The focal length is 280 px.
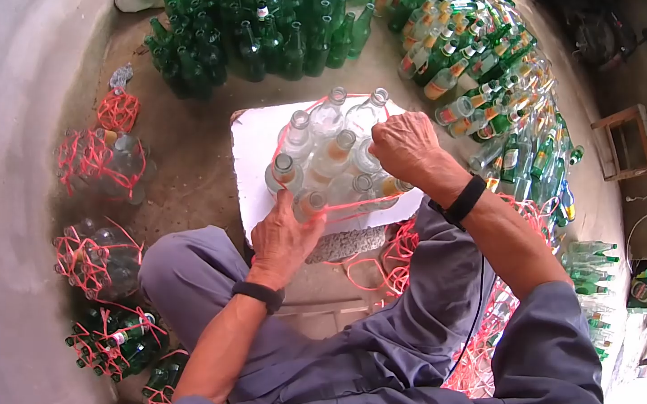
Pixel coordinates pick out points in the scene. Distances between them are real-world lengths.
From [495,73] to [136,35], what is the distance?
1.488 m

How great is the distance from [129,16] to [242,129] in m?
0.912

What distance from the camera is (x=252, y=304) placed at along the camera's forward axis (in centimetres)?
35.2

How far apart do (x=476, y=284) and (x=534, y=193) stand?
33.98 inches

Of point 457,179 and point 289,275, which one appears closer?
point 457,179

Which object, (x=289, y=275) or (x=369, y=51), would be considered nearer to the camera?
(x=289, y=275)

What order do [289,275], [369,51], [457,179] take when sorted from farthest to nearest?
[369,51], [289,275], [457,179]

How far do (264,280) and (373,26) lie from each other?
1042 mm

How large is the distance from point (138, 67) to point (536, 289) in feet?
4.096

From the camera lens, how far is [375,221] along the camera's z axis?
0.648m

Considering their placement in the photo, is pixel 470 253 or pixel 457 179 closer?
pixel 457 179

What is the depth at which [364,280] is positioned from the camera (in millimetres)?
821

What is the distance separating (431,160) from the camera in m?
0.312

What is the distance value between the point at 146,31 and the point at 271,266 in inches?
41.21

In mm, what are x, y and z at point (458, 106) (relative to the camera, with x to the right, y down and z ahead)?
(436, -305, 780)

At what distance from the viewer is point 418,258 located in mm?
485

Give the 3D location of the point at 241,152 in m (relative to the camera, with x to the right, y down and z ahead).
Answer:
(-0.191, -0.115, 0.621)

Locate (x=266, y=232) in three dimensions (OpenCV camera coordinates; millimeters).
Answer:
(-85, 46, 406)

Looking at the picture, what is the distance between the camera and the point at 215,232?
0.546 metres

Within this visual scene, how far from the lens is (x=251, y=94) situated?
33.21 inches

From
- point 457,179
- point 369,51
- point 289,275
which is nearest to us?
point 457,179

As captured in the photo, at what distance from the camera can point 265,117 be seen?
63.6 centimetres

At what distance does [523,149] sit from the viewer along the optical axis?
35.57 inches
